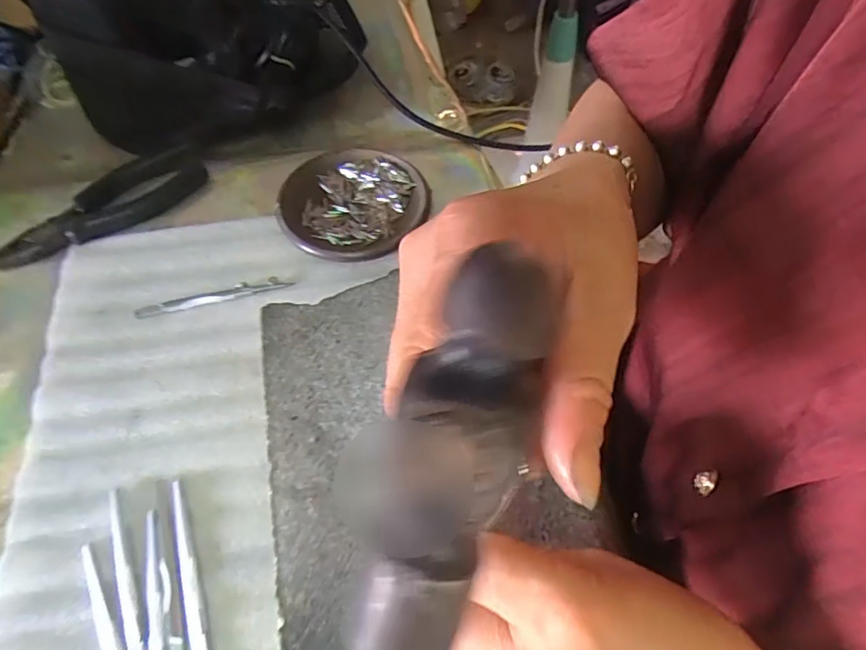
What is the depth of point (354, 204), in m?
0.409
